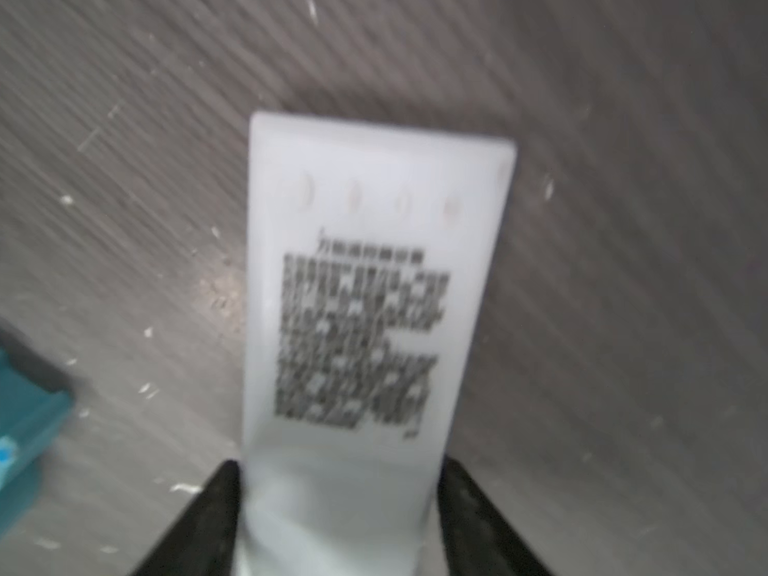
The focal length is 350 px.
Query: How far is the white remote control located at 345,321 from the end effector fingertips?
Result: 4.9 cm
